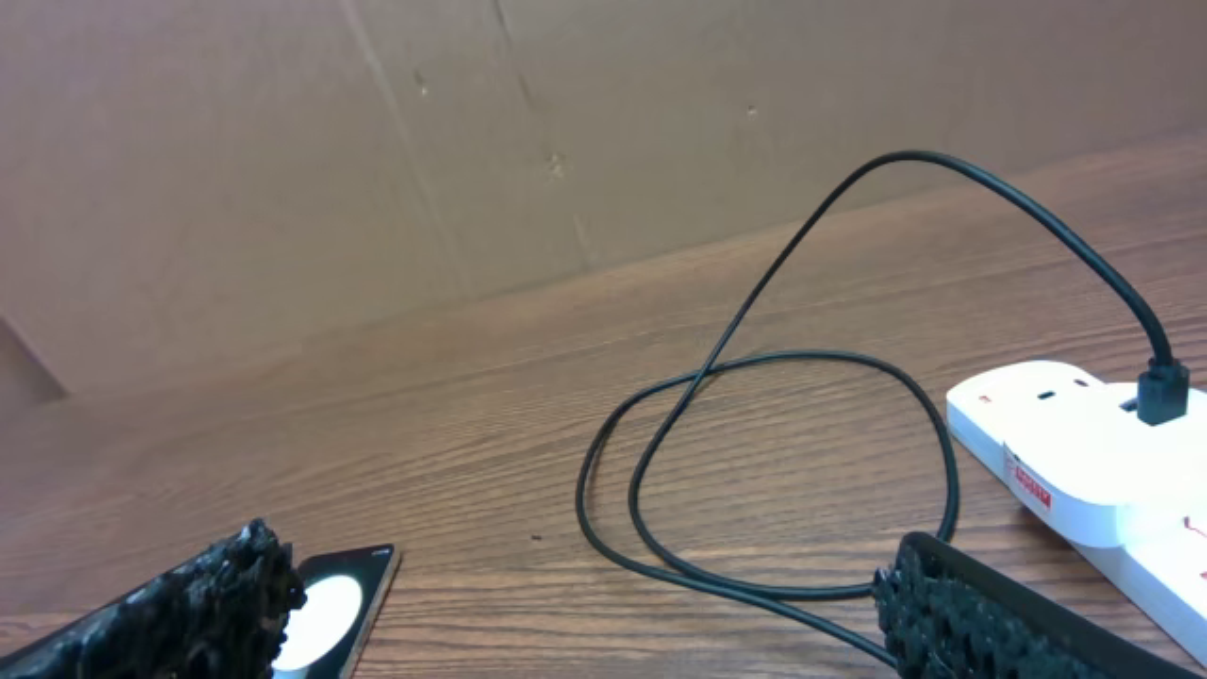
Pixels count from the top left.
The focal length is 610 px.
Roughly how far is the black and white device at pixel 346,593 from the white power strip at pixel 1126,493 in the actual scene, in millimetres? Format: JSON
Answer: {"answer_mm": 365}
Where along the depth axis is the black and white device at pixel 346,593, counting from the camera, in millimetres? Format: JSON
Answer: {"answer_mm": 348}
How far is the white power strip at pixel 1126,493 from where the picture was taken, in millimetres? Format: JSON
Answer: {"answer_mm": 206}
